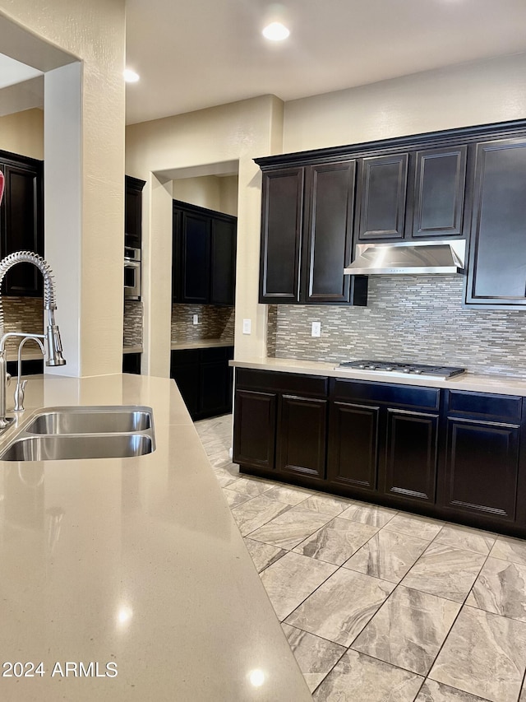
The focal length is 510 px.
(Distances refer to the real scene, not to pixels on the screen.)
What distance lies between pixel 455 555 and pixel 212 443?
8.83ft

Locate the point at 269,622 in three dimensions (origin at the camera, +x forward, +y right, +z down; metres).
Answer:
(0.64, 0.01, 0.34)

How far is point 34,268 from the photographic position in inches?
177

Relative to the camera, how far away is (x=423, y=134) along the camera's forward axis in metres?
3.37

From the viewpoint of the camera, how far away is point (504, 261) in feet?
10.4

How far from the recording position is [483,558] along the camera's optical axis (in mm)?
2814

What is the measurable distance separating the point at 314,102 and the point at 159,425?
11.4ft

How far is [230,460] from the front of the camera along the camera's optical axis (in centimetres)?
447

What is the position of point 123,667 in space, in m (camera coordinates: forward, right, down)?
(0.55, -0.15, 0.34)

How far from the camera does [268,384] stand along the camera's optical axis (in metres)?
3.92

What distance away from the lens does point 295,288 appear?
13.0 feet

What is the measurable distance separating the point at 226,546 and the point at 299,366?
297cm

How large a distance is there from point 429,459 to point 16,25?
324 centimetres

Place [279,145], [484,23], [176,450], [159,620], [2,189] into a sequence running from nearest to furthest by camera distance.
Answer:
1. [159,620]
2. [176,450]
3. [2,189]
4. [484,23]
5. [279,145]

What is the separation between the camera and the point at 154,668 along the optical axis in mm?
546

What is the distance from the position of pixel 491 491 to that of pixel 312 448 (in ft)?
4.01

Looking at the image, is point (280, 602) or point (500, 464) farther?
point (500, 464)

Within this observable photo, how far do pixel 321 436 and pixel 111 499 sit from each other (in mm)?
2783

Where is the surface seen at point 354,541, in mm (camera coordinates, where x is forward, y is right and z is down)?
(2969, 537, 1113)

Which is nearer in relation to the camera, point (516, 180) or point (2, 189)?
point (2, 189)

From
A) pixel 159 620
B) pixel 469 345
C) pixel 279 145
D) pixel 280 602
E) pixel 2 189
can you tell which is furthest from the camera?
pixel 279 145

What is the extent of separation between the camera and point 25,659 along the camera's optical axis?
56cm

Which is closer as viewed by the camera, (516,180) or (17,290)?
(516,180)
